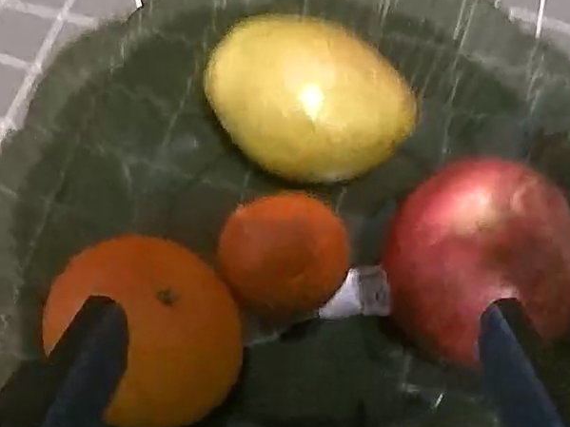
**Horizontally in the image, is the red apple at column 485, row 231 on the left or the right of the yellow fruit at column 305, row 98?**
Right.

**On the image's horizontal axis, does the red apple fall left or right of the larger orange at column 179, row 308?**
Right.

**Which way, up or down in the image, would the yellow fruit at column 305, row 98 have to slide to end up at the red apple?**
Down.

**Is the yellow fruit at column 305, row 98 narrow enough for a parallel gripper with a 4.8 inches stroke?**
Yes.

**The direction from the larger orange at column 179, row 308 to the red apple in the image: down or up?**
Up.

